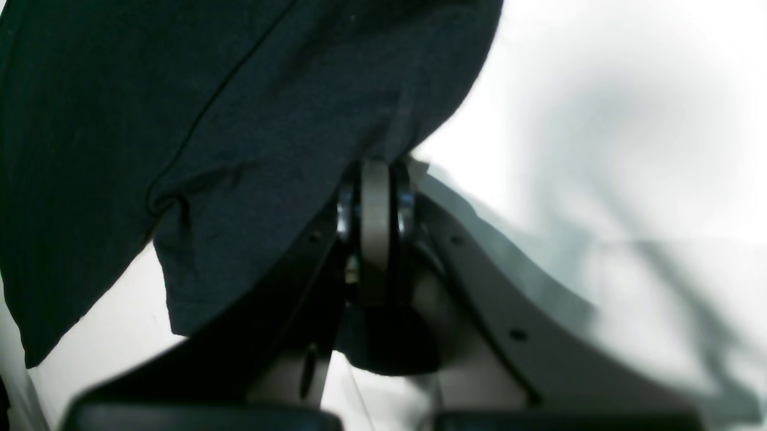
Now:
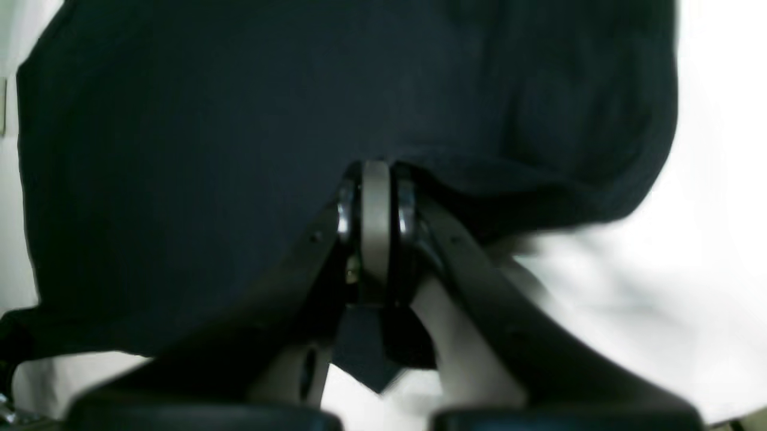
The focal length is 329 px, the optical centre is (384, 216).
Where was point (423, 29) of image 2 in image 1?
out of view
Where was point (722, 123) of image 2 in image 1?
out of view
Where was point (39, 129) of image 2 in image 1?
out of view
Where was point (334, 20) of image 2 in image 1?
out of view
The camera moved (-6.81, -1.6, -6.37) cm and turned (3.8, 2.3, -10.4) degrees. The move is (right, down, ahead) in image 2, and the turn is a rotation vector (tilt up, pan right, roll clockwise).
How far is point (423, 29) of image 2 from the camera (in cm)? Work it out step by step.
In image 1: out of view, so can't triangulate
Depth by eye ≈ 18.0 cm
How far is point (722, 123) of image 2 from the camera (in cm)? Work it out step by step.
In image 1: out of view, so can't triangulate
Depth by eye ≈ 13.6 cm
